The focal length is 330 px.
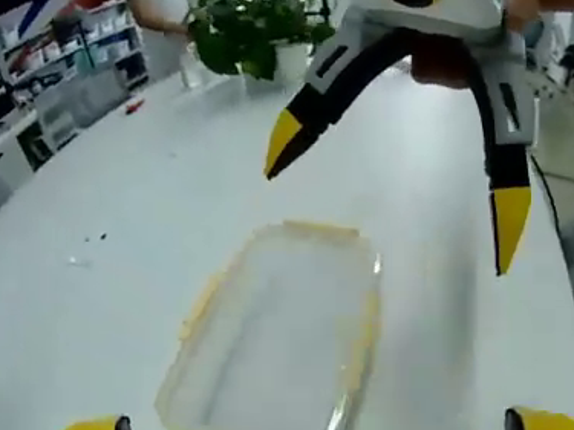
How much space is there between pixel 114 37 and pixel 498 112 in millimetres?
5774

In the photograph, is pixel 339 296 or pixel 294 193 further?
pixel 294 193

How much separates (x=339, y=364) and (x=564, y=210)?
6.569 feet

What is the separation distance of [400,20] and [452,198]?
274 millimetres

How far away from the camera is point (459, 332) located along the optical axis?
23.2 cm

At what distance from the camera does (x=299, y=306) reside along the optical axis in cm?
28.1

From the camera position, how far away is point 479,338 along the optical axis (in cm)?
22.4

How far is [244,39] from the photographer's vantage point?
0.66m

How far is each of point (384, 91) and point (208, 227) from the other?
0.52 meters

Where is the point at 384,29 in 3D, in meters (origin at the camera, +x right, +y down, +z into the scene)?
(0.055, -0.114, 0.167)

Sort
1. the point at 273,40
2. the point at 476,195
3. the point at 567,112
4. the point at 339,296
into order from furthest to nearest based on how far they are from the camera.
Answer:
the point at 567,112 → the point at 273,40 → the point at 476,195 → the point at 339,296

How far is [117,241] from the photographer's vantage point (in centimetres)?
40.6

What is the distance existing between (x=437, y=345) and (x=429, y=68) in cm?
21.2

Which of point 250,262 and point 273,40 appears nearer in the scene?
point 250,262

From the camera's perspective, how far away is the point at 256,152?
51.9 cm

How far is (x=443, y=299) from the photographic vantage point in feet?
0.86

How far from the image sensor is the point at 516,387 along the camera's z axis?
18.2 cm

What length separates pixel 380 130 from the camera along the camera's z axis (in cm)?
52.4

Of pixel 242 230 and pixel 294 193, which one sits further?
pixel 294 193

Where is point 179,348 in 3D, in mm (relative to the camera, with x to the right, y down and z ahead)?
(-100, 116, 266)

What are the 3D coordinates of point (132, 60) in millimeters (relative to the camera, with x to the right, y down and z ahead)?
(-2480, -2544, 4361)

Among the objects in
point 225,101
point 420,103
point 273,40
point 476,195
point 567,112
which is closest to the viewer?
point 476,195

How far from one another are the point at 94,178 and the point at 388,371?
2.102ft
